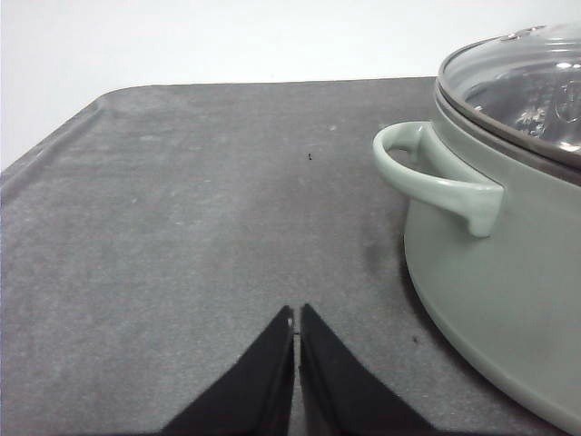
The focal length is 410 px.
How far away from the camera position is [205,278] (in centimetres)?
31.3

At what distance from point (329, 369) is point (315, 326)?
2.3cm

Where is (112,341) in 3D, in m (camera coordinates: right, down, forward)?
(-0.122, 0.080, 0.267)

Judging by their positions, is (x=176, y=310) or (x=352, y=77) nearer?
(x=176, y=310)

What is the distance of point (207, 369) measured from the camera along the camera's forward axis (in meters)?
0.25

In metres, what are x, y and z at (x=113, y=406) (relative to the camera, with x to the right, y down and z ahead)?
(-0.105, 0.105, 0.230)

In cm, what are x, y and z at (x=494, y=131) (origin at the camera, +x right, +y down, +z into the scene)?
(7.8, -3.5, 16.8)

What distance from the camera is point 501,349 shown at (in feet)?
0.63

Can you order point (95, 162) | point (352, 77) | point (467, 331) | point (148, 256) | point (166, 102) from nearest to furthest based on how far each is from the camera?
point (467, 331) → point (148, 256) → point (95, 162) → point (166, 102) → point (352, 77)

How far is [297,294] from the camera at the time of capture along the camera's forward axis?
0.29 meters

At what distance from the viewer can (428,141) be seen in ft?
0.70

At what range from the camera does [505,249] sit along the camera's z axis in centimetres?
17.2

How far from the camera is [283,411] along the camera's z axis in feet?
0.31

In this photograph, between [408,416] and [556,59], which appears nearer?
[408,416]

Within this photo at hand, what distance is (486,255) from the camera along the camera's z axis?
0.594 ft

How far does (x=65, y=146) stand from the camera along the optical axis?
0.53 metres

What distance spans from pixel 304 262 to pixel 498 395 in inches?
6.18

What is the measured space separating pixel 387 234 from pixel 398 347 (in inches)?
4.54

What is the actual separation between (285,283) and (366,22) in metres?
0.53

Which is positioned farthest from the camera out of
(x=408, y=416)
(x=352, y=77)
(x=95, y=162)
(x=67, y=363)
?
(x=352, y=77)

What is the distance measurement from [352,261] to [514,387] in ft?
0.49

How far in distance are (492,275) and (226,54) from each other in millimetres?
628

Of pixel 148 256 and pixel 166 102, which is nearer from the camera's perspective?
pixel 148 256
